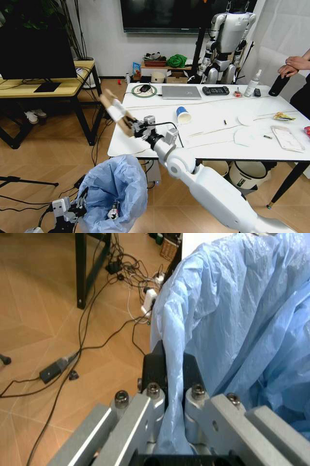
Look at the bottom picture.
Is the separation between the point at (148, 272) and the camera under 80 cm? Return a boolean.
False
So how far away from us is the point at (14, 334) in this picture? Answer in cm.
91.8
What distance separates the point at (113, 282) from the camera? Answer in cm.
145.7
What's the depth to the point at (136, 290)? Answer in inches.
59.8
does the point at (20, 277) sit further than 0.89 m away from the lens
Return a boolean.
True
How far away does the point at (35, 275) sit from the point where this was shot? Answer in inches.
47.1
